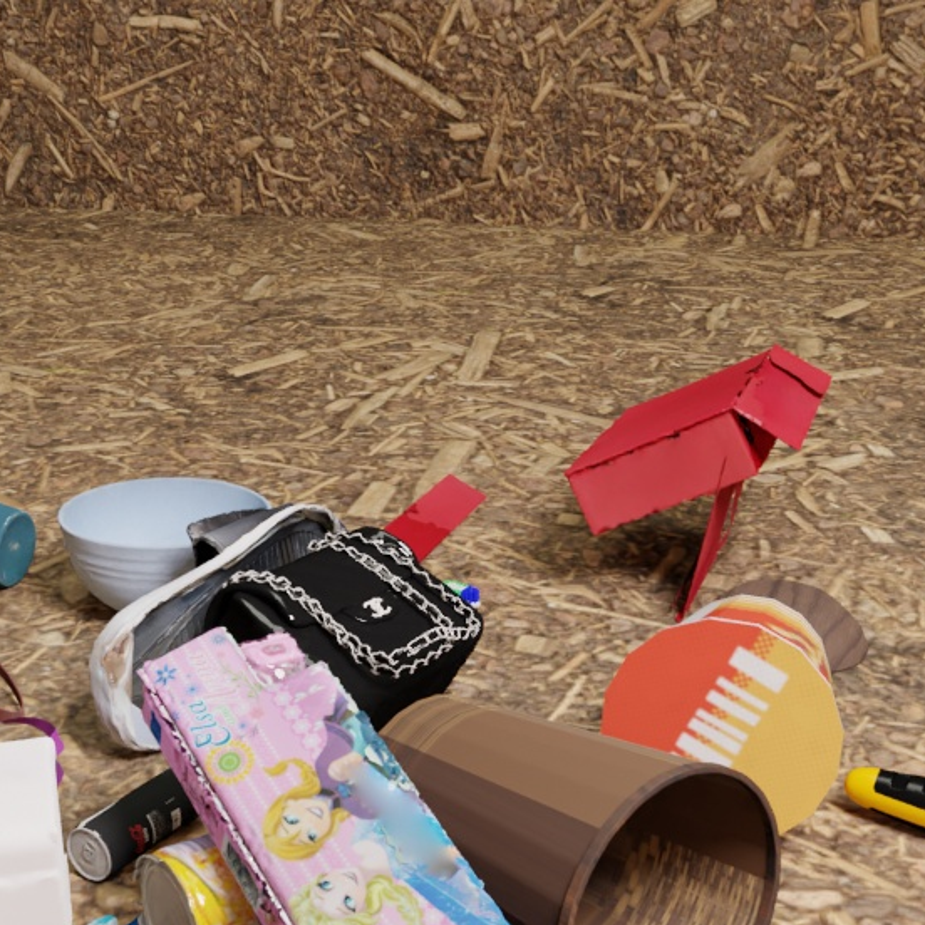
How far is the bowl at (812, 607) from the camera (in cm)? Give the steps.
Opposite edges: (747, 581), (863, 660)
Real size ≈ 9.8 cm
Apparent size = √((863 − 747)² + (660 − 581)²) = 140 px
Focal length ≈ 1540 px
Distance from the camera = focal length × real size ÷ apparent size = 1540 × 9.8 ÷ 140 = 107.8 cm
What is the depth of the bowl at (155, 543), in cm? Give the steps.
Opposite edges: (87, 589), (257, 492)
Real size ≈ 14.1 cm
Apparent size = √((257 − 87)² + (589 − 492)²) = 196 px
Distance from the camera = focal length × real size ÷ apparent size = 1540 × 14.1 ÷ 196 = 110.8 cm
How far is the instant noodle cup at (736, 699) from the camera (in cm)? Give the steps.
Opposite edges: (627, 657), (837, 774)
Real size ≈ 13.5 cm
Apparent size = √((837 − 627)² + (774 − 657)²) = 240 px
Distance from the camera = focal length × real size ÷ apparent size = 1540 × 13.5 ÷ 240 = 86.6 cm
